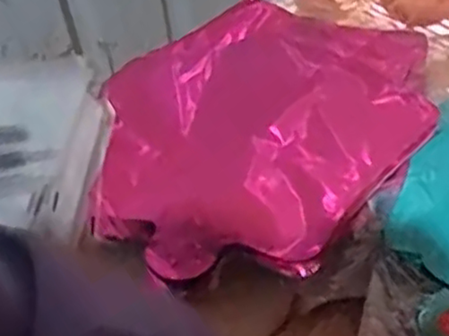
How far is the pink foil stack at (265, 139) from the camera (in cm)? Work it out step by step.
Opposite edges: (111, 130), (434, 130)
Actual span ~ 23.9 cm
Span in the image = 434 - 111 = 323 px
Focal length ~ 690 px
Depth = focal length * actual span / span in the image = 690 * 23.9 / 323 = 51.1 cm
